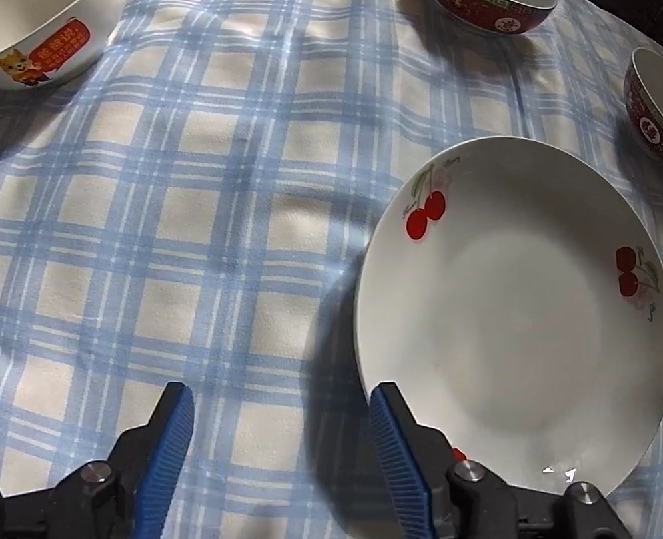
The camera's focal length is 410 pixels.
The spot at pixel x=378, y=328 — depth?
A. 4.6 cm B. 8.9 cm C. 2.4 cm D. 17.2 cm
D

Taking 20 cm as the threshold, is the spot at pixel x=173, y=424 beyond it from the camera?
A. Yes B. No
B

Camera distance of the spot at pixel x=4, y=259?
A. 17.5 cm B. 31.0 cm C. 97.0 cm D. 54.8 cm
A

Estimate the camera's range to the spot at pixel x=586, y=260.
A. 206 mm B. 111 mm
A

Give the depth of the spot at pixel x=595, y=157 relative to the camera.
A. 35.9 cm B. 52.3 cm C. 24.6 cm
C

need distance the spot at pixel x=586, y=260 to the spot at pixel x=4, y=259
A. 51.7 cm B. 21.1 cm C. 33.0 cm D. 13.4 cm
C

